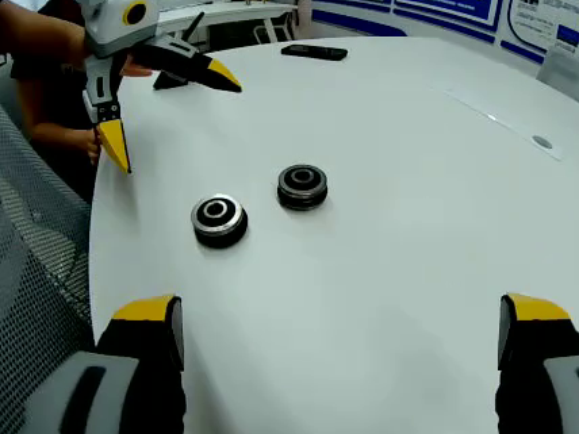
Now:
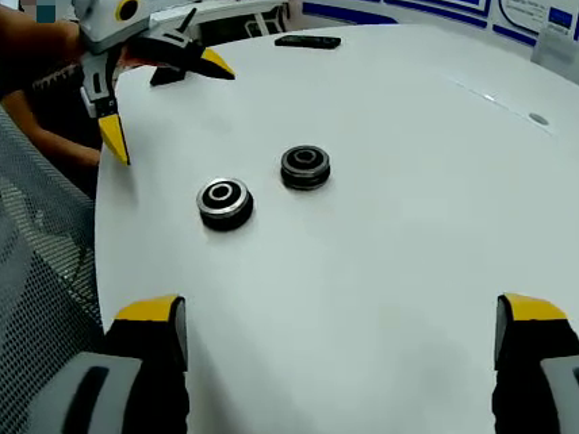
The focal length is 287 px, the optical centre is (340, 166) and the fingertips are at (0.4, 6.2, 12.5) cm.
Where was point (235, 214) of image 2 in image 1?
[229, 232]
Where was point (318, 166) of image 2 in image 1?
[315, 187]
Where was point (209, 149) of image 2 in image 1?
[209, 160]
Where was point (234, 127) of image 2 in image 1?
[236, 139]
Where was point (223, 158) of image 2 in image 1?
[223, 171]
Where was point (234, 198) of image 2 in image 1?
[229, 216]
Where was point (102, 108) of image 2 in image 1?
[104, 113]
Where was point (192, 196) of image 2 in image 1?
[187, 212]
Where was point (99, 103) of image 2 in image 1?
[101, 107]
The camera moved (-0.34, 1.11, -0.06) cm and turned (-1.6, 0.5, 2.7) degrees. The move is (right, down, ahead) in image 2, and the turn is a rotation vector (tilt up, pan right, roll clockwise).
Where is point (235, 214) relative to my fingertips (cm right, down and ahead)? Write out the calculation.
Match in image 1: (229, 232)
Lens distortion: too large to triangulate
Depth ~ 19.3 cm
Right of the camera ~ -7.5 cm
Down from the camera ~ 3.4 cm
Offset = (right, down, depth) - fingertips = (-7.5, 3.4, 19.3) - (0.4, 6.2, 12.5) = (-7.9, -2.8, 6.8) cm
If I closed now, would that point be between the fingertips? no
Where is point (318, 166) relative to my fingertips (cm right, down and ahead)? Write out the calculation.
Match in image 1: (315, 187)
Lens distortion: small
With the camera's turn undone = (315, 187) rotated by (1.6, -0.5, -2.7) degrees = (313, 180)
Disparity in y = 180 - 166 = 14 px
Pixels from centre = 180 - 166 = 14 px
Depth = (focal length * move down - pixels from centre * move ahead) / disparity = (287 * 1.11 - 14 * (-0.06)) / 14 = (318.57 - (-0.84)) / 14 = 319.41 / 14 = 22.8 cm
Right of the camera = (x - centre x) * depth / focal length = (318 - 340) * 22.8 / 287 = -1.7 cm
Down from the camera = (y - centre y) * depth / focal length = (166 - 166) * 22.8 / 287 = 0.0 cm
Offset = (right, down, depth) - fingertips = (-1.7, 0.0, 22.8) - (0.4, 6.2, 12.5) = (-2.1, -6.2, 10.3) cm
If I closed now, would that point be between the fingertips? no
